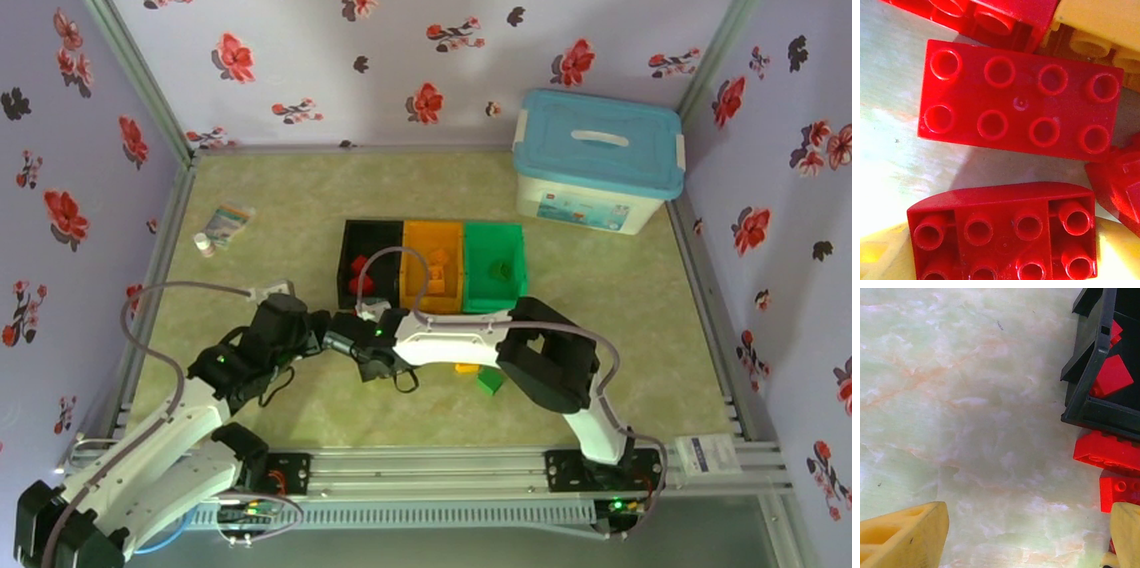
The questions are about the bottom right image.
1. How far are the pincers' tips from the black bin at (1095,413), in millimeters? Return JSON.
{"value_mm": 123}
